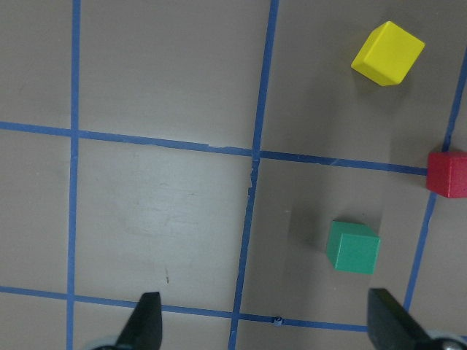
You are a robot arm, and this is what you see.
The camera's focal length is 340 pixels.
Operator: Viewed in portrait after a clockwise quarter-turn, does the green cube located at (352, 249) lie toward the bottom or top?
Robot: Bottom.
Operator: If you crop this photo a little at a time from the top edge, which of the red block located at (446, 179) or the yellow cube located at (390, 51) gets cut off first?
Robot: The yellow cube.
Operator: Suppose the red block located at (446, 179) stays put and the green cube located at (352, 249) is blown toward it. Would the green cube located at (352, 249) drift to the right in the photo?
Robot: Yes.
